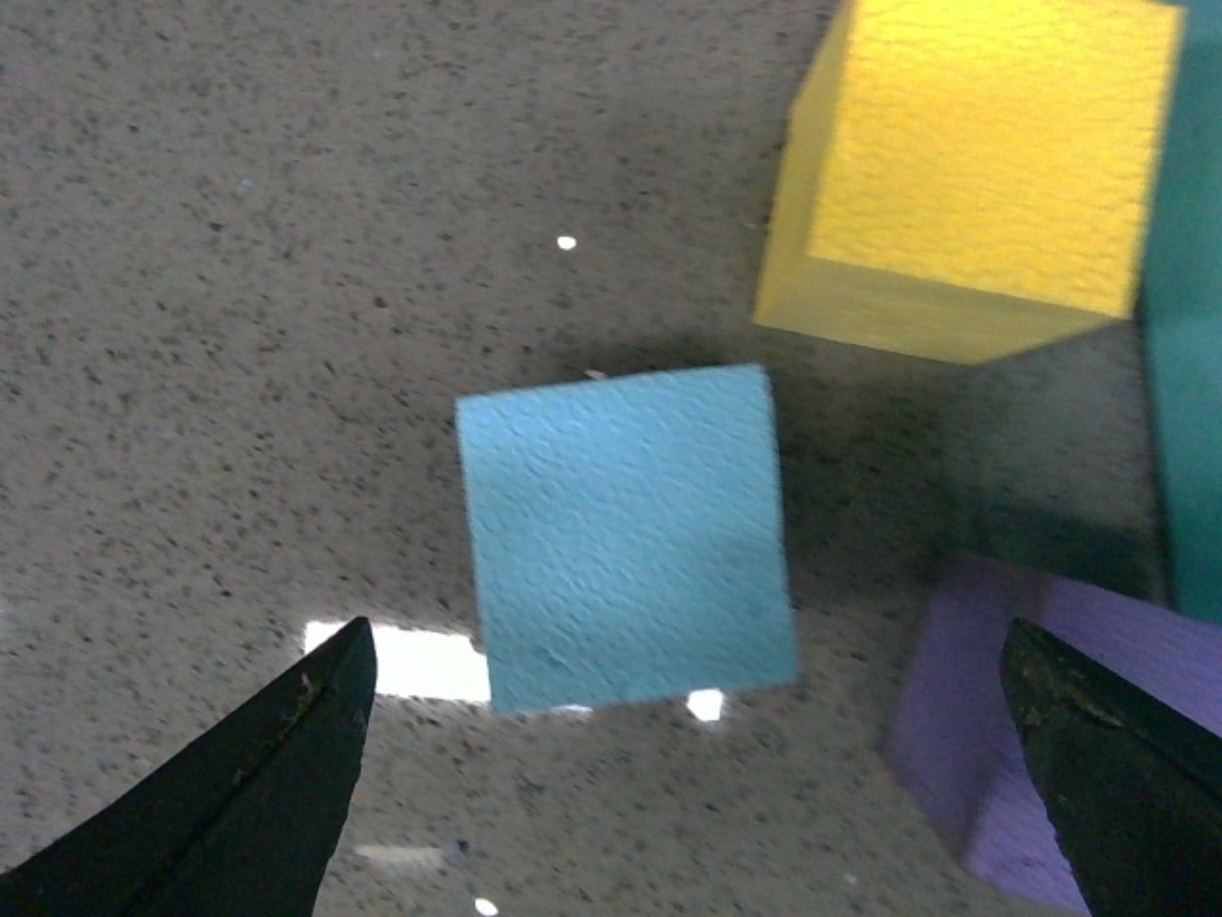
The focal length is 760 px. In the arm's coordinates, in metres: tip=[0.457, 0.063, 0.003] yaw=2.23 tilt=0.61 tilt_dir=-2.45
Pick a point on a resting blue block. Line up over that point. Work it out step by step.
Resting blue block: at (625, 495)
Going straight down, the gripper lands at: (660, 615)
Gap right in the picture ≈ -0.006 m
Gap up in the picture ≈ 0.020 m
Picture right, in the arm's axes = (cos(yaw), sin(yaw)) = (cos(2.23), sin(2.23)) = (-0.612, 0.790)
Picture up, in the arm's axes = (-sin(yaw), cos(yaw)) = (-0.790, -0.612)
Move = gap right × picture right + gap up × picture up = -0.006 × (-0.612, 0.790) + 0.020 × (-0.790, -0.612) = (-0.012, -0.017) m
Target = tip + move = (0.457, 0.063) + (-0.012, -0.017) = (0.445, 0.046) m
Distance to move = √((-0.012)² + (-0.017)²) = 0.021 m
Lined up before moving (within 0.02 m)? 0.021 ≥ 0.02, so no
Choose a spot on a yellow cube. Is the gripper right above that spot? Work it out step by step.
Yellow cube: at (961, 214)
Going straight down, the gripper lands at: (660, 615)
Gap right in the picture ≈ 0.047 m
Gap up in the picture ≈ 0.066 m
Picture right, in the arm's axes = (cos(yaw), sin(yaw)) = (cos(2.23), sin(2.23)) = (-0.612, 0.790)
Picture up, in the arm's axes = (-sin(yaw), cos(yaw)) = (-0.790, -0.612)
Move = gap right × picture right + gap up × picture up = 0.047 × (-0.612, 0.790) + 0.066 × (-0.790, -0.612) = (-0.081, -0.003) m
Target = tip + move = (0.457, 0.063) + (-0.081, -0.003) = (0.376, 0.060) m
Distance to move = √((-0.081)² + (-0.003)²) = 0.081 m
Lined up (within 0.02 m)? 0.081 ≥ 0.02, so no
